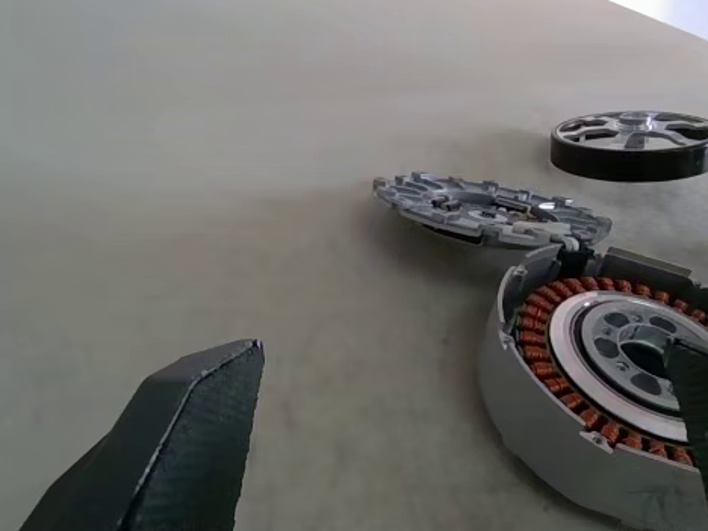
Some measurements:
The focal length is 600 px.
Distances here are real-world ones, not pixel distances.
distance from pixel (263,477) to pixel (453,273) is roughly 9.4 cm
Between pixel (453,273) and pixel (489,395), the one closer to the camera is pixel (489,395).
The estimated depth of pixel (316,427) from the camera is 13.7 cm.
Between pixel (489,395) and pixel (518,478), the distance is 2.1 cm.
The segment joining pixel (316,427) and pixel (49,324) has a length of 7.5 cm.
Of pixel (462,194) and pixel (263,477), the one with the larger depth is pixel (462,194).
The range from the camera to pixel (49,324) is 15.6 cm.
